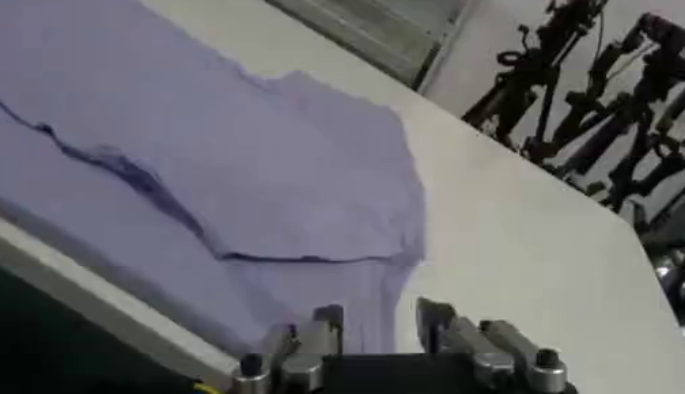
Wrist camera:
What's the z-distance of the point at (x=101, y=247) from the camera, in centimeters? 26.5 centimeters
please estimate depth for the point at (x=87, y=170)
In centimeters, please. 30.8 centimeters
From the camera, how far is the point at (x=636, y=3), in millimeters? 1361 millimeters
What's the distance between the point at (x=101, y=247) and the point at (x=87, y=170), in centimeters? 7.0 centimeters
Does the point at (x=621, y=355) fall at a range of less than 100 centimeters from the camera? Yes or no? Yes
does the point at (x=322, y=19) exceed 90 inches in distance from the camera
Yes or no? No
